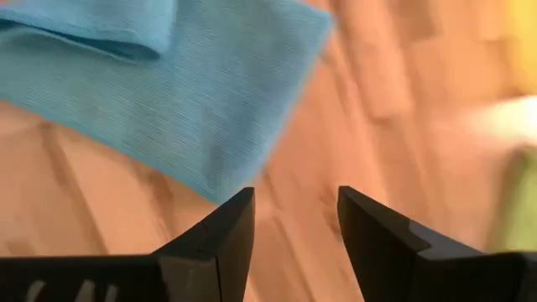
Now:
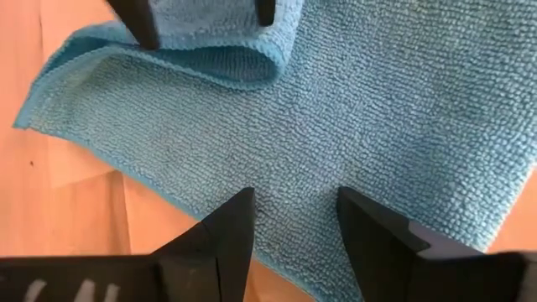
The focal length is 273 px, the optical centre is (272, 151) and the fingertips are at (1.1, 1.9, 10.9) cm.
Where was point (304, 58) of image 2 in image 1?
[179, 44]
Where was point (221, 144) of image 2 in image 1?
[128, 101]
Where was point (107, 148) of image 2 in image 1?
[34, 103]
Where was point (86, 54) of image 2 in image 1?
[8, 32]
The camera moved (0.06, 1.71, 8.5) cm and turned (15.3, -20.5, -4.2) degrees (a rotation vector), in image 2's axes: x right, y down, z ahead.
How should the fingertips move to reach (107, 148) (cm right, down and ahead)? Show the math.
Match in image 1: (34, 103)
Lens distortion: small
With the camera's turn undone = (34, 103) rotated by (-15.3, 20.5, 4.2) degrees = (172, 169)
Disparity in x = 172 - 107 = 65 px
Pixels from centre = 172 - 272 = -100 px
Depth = (focal length * move right - pixels from centre * move ahead) / disparity = (273 * 0.06 - (-100) * 8.5) / 65 = (16.38 - (-850)) / 65 = 866.38 / 65 = 13.3 cm
Right of the camera = (x - centre x) * depth / focal length = (107 - 272) * 13.3 / 273 = -8.0 cm
Down from the camera = (y - centre y) * depth / focal length = (148 - 151) * 13.3 / 273 = -0.1 cm
From the fingertips = (right, down, depth) - fingertips = (-8.0, -0.1, 13.3) - (1.1, 1.9, 10.9) = (-9.1, -2.0, 2.4) cm
Is that point where the fingertips would close? no
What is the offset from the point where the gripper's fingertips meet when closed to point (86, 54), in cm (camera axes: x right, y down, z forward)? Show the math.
Match in image 1: (8, 32)
Lens distortion: too large to triangulate
Estimated depth: about 13.3 cm
Right of the camera: about -9.2 cm
Down from the camera: about -4.8 cm
From the fingertips = (right, down, depth) - fingertips = (-9.2, -4.8, 13.3) - (1.1, 1.9, 10.9) = (-10.3, -6.7, 2.4) cm
Is that point where the fingertips would close? no
